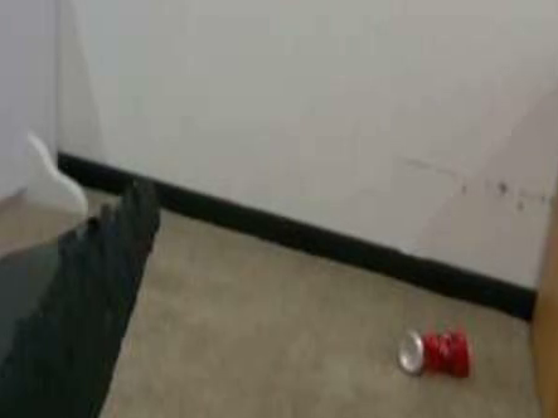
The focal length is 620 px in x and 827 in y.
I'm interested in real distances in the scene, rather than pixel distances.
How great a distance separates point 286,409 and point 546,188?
24.06 inches

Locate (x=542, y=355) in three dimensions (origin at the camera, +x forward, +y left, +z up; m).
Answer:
(1.042, -0.471, -0.197)

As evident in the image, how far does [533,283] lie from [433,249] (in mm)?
209

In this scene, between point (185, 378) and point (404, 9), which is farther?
point (404, 9)

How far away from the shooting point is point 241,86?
4.234 feet

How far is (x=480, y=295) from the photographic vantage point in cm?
122.3

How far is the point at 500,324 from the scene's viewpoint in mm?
1180

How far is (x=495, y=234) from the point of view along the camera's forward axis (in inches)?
47.04

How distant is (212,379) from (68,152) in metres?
0.677

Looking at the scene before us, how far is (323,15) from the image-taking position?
47.45 inches

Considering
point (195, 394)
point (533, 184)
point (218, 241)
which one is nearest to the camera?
point (195, 394)

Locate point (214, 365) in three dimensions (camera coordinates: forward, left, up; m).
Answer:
(0.991, 0.097, -0.186)

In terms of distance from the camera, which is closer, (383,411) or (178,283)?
(383,411)

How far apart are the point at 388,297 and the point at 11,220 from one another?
2.451ft

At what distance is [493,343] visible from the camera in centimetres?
112.9

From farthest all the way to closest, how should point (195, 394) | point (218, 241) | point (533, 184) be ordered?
point (218, 241) → point (533, 184) → point (195, 394)

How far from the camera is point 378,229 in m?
1.270

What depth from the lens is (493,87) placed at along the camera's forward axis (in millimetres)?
1132

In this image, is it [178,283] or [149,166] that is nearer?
[178,283]

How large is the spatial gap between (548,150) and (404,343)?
408 mm

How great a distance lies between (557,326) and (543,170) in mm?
269

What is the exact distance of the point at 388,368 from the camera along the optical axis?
103.3cm

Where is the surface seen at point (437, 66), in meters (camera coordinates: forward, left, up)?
(1.156, -0.309, 0.208)
